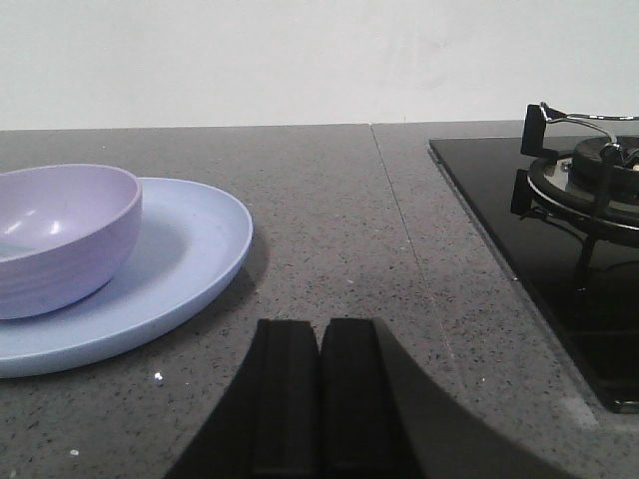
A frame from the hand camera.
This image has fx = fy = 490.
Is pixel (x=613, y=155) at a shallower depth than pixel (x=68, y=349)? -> Nope.
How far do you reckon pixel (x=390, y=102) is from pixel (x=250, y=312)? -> 0.456 metres.
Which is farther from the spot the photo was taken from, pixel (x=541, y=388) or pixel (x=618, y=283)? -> Pixel (x=618, y=283).
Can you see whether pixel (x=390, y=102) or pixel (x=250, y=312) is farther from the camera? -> Pixel (x=390, y=102).
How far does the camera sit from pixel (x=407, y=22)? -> 0.625 metres.
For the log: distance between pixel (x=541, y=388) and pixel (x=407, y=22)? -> 0.511 metres.
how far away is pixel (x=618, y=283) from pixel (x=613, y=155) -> 0.116 metres.
